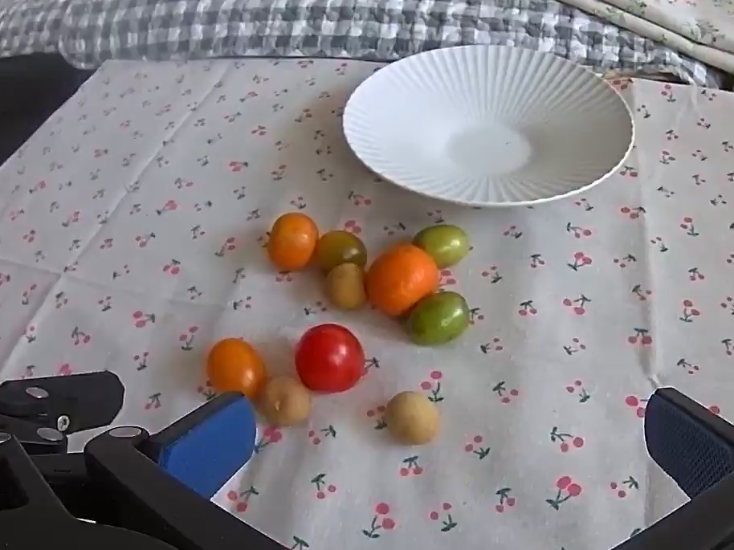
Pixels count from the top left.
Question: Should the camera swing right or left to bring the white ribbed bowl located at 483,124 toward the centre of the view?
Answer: Right.

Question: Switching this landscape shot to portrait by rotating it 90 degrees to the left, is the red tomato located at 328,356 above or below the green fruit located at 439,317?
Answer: Below.

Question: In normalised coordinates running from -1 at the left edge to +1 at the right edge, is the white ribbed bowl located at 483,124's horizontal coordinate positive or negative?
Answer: Positive.

